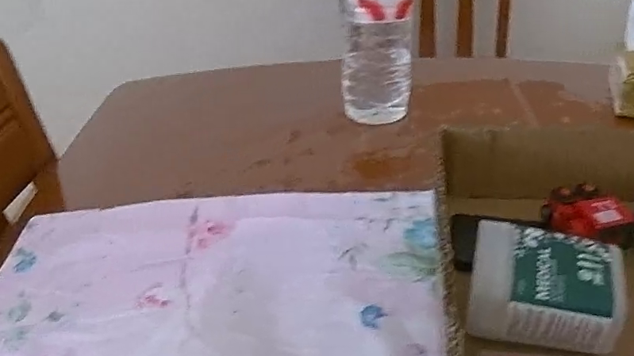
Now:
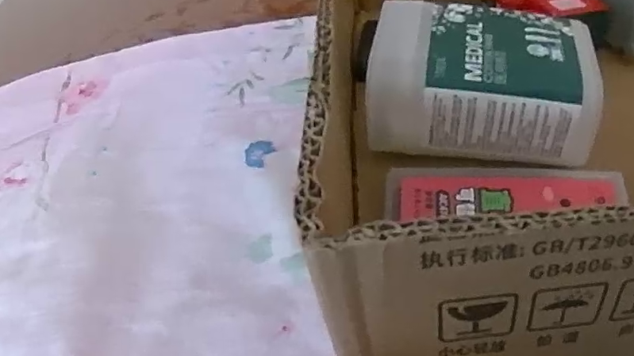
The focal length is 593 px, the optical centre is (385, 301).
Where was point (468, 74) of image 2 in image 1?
[539, 294]
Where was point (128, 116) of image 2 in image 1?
[259, 263]
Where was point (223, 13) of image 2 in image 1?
[326, 172]
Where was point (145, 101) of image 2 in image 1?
[272, 252]
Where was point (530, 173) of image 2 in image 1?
out of view
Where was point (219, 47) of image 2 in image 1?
[330, 211]
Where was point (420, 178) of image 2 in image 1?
out of view
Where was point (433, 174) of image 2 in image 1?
out of view
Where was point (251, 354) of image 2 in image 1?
out of view
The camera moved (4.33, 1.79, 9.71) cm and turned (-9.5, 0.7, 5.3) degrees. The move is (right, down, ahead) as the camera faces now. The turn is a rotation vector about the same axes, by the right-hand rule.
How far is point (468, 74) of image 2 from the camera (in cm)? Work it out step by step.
Same point in image 1: (539, 294)
Lens distortion: too large to triangulate
Depth ≈ 18.6 cm
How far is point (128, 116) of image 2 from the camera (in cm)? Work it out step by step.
Same point in image 1: (259, 263)
Lens distortion: too large to triangulate
Depth ≈ 28.7 cm
